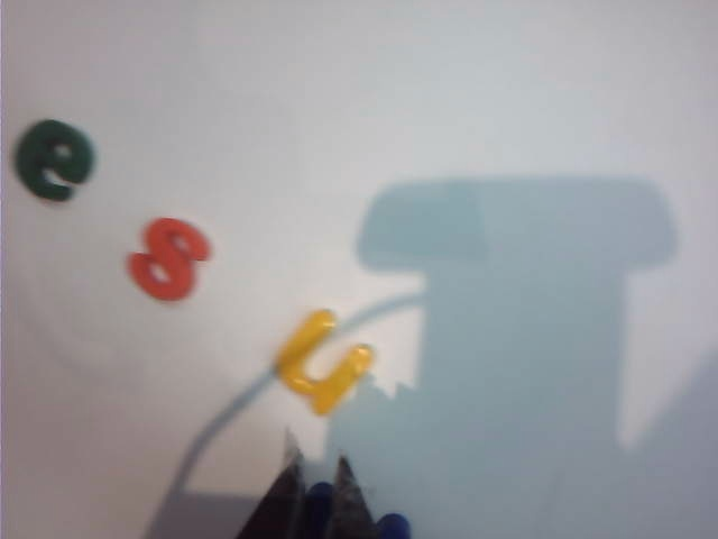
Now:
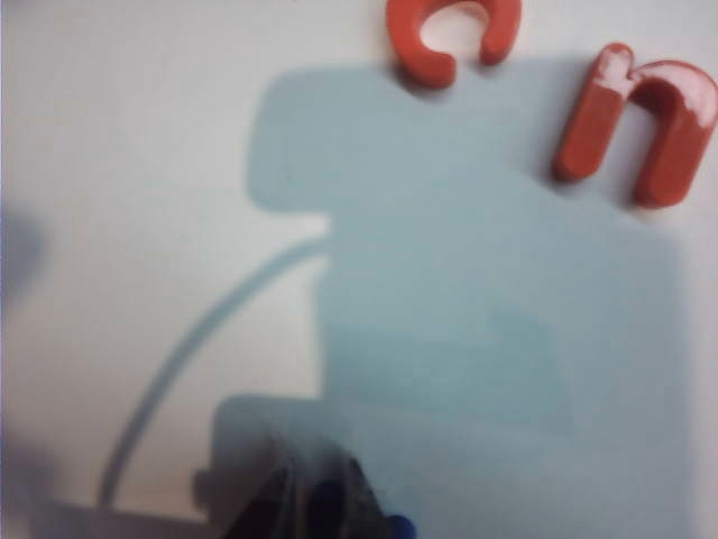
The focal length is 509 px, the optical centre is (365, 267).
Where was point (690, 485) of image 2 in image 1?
out of view
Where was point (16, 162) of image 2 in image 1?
out of view
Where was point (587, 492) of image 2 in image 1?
out of view
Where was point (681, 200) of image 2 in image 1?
out of view
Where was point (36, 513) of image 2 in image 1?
out of view
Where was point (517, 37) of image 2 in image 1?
out of view
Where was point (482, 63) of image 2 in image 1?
out of view
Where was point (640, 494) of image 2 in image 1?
out of view
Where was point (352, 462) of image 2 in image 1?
on the gripper
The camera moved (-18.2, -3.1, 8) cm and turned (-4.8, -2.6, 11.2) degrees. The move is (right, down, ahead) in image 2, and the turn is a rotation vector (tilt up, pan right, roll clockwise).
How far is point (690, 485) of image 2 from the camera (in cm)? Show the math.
In image 1: out of view, so can't triangulate
Estimated depth: about 9.3 cm
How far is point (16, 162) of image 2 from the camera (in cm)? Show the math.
In image 1: out of view, so can't triangulate
Estimated depth: about 11.3 cm
